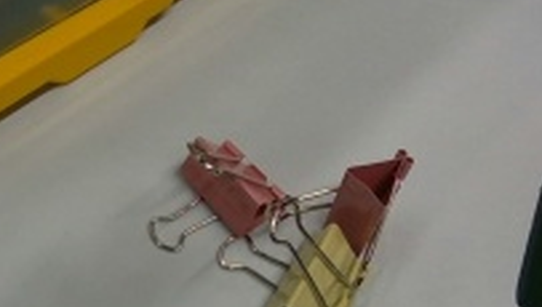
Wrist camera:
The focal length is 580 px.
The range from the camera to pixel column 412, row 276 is 9.6 in.
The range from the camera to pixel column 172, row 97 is 11.2 in.
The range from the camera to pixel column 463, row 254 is 10.0 in.
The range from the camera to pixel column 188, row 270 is 9.0 in.
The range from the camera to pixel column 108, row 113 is 10.7 in.
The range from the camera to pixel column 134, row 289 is 8.7 in.
